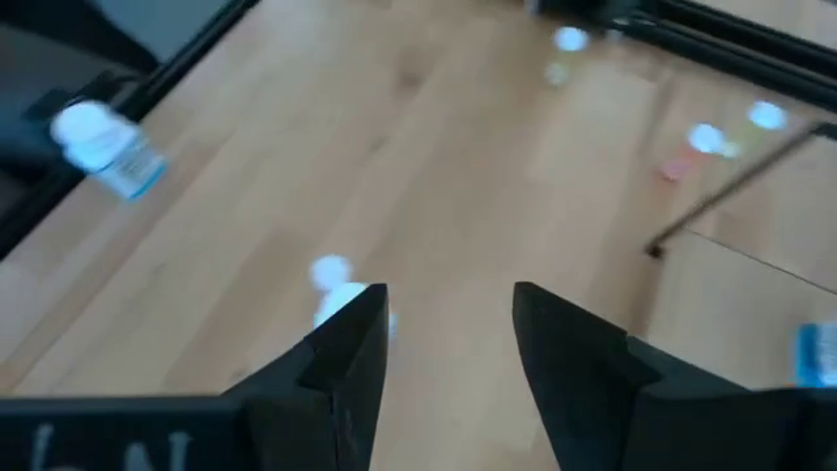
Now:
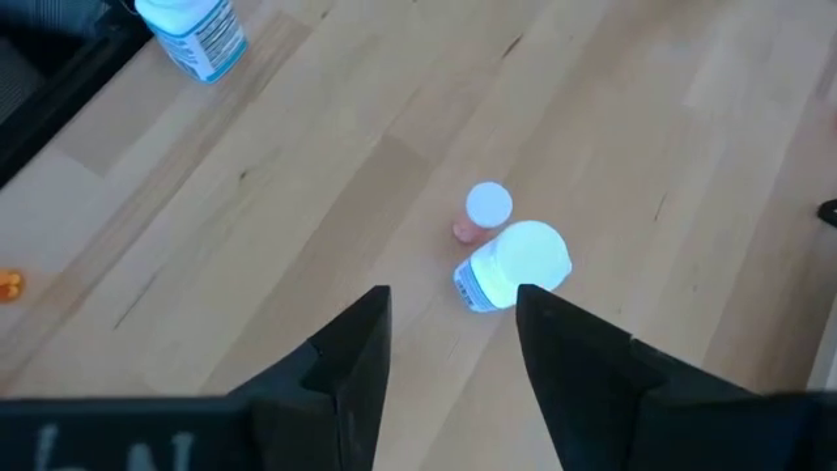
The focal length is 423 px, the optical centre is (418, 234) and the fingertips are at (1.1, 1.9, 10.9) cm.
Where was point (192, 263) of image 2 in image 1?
[111, 344]
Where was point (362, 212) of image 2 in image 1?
[252, 291]
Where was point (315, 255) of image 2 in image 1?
[212, 330]
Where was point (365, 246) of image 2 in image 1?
[254, 319]
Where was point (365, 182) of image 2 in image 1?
[255, 267]
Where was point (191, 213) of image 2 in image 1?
[113, 304]
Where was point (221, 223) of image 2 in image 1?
[137, 309]
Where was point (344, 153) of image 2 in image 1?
[238, 245]
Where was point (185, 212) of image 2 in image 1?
[108, 303]
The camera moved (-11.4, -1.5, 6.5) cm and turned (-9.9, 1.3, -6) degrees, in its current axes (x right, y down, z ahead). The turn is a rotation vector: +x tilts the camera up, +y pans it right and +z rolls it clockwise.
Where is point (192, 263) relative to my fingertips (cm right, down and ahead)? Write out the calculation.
Match in image 1: (111, 344)
Lens distortion: small
With the camera's turn undone = (111, 344) rotated by (9.9, -1.3, 6) degrees = (97, 237)
Shift in x = 97 - 192 = -95 px
Pixels from centre = 97 - 418 = -321 px
Depth = (focal length * move right - pixels from centre * move ahead) / shift = (423 * (-11.4) - (-321) * 6.5) / (-95) = (-4822.2 - (-2086.5)) / (-95) = -2735.7 / (-95) = 28.8 cm
Right of the camera ≈ -15.6 cm
Down from the camera ≈ 2.0 cm
Offset = (right, down, depth) - fingertips = (-15.6, 2.0, 28.8) - (1.1, 1.9, 10.9) = (-16.7, 0.1, 17.9) cm
Between the fingers? no
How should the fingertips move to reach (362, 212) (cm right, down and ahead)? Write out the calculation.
Match in image 1: (252, 291)
Lens distortion: small
With the camera's turn undone = (252, 291) rotated by (9.9, -1.3, 6) degrees = (240, 200)
Shift in x = 240 - 362 = -122 px
Pixels from centre = 240 - 418 = -178 px
Depth = (focal length * move right - pixels from centre * move ahead) / shift = (423 * (-11.4) - (-178) * 6.5) / (-122) = (-4822.2 - (-1157)) / (-122) = -3665.2 / (-122) = 30.0 cm
Right of the camera = (x - centre x) * depth / focal length = (362 - 418) * 30.0 / 423 = -4.0 cm
Down from the camera = (y - centre y) * depth / focal length = (212 - 234) * 30.0 / 423 = -1.6 cm
Offset = (right, down, depth) - fingertips = (-4.0, -1.6, 30.0) - (1.1, 1.9, 10.9) = (-5.1, -3.5, 19.1) cm
Between the fingers? no
